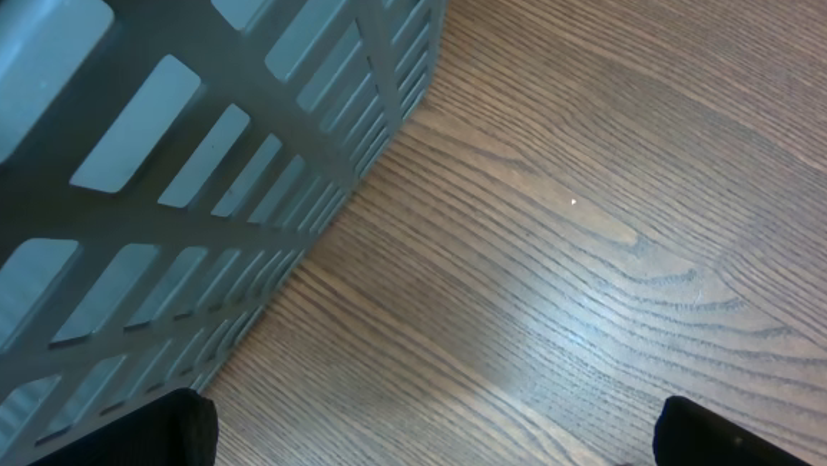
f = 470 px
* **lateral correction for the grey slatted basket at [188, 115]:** left
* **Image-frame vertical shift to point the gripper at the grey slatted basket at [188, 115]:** up
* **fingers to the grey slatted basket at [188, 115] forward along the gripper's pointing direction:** 3.4 centimeters
